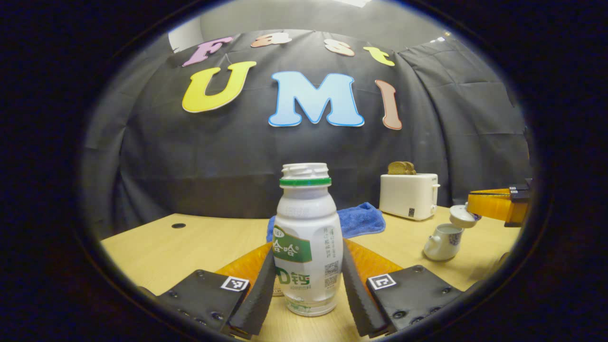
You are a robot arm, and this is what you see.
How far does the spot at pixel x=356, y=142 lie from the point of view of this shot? Relative to the camera, the spot at pixel x=356, y=142 sits at a depth of 23.1 inches.
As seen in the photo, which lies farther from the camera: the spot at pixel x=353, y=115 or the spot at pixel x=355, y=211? Comparing the spot at pixel x=355, y=211 and the spot at pixel x=353, y=115, the more distant object is the spot at pixel x=353, y=115.
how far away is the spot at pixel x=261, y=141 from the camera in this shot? The distance between the camera and the spot at pixel x=261, y=141 comes out to 21.1 inches.
